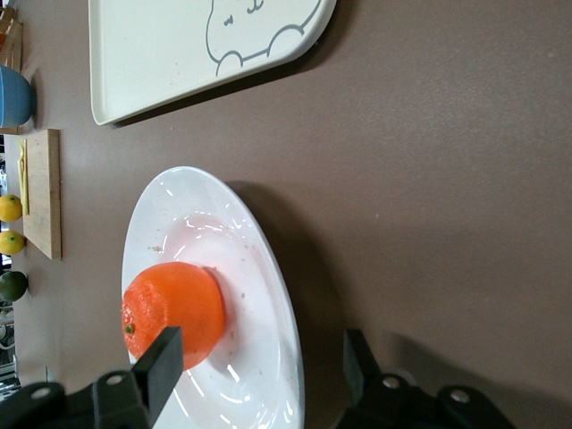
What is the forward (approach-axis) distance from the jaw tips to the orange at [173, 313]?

51 millimetres ahead.

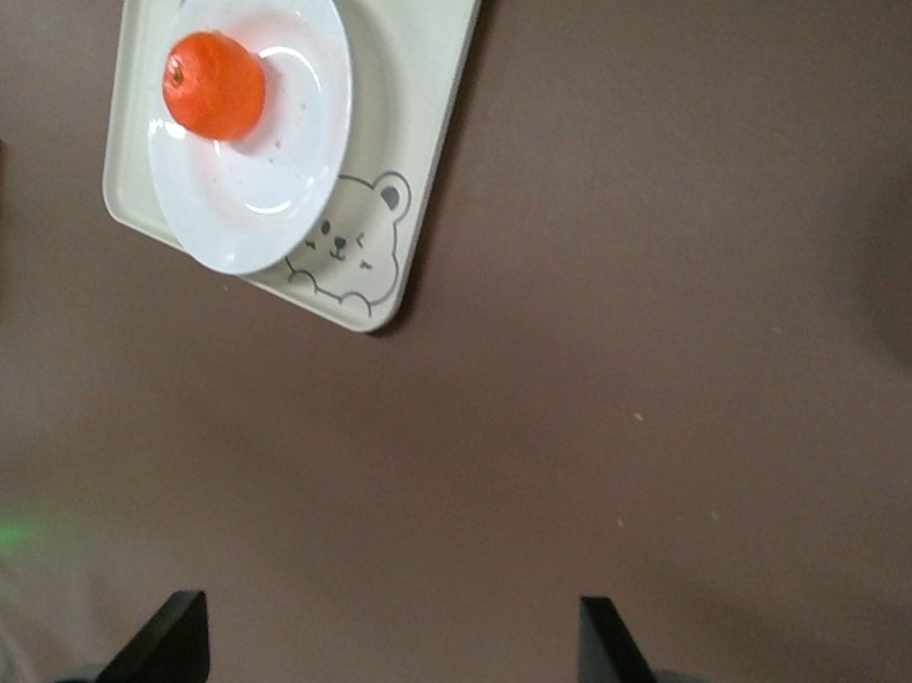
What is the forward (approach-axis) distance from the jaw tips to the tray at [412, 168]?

277 millimetres ahead.

